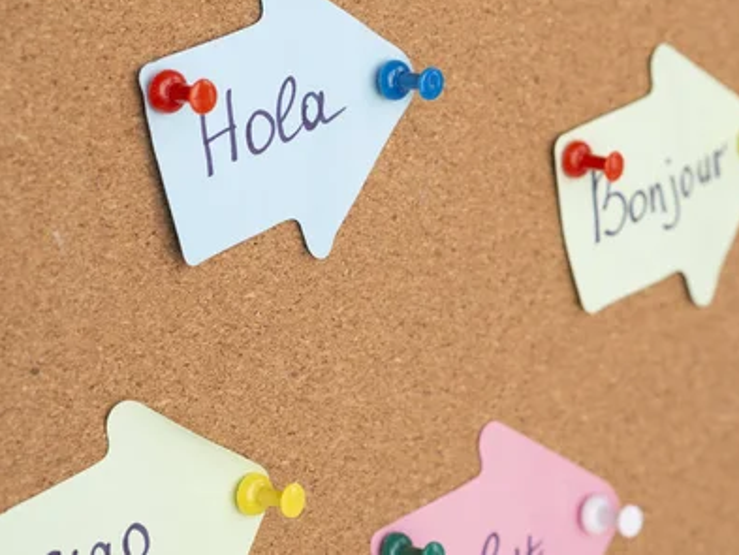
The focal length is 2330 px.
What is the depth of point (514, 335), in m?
0.55
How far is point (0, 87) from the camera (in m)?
0.46
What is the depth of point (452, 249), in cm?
53.1
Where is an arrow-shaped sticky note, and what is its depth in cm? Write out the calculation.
Location: (275, 125)
Endpoints: (185, 256), (346, 15)
Apparent size = sqrt((346 - 185)^2 + (256 - 15)^2) = 290 px
Actual size: about 6.2 cm
Distance from the camera = focal length * actual size / apparent size = 2330 * 6.2 / 290 = 49.8 cm
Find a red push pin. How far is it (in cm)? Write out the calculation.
Location: (181, 93)
Endpoints: (149, 89), (215, 98)
Apparent size = sqrt((215 - 149)^2 + (98 - 89)^2) = 67 px
Actual size: about 1.3 cm
Distance from the camera = focal length * actual size / apparent size = 2330 * 1.3 / 67 = 45.2 cm
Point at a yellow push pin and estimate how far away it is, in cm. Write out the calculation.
Location: (267, 497)
Endpoints: (235, 491), (305, 503)
Apparent size = sqrt((305 - 235)^2 + (503 - 491)^2) = 71 px
Actual size: about 1.5 cm
Distance from the camera = focal length * actual size / apparent size = 2330 * 1.5 / 71 = 49.2 cm
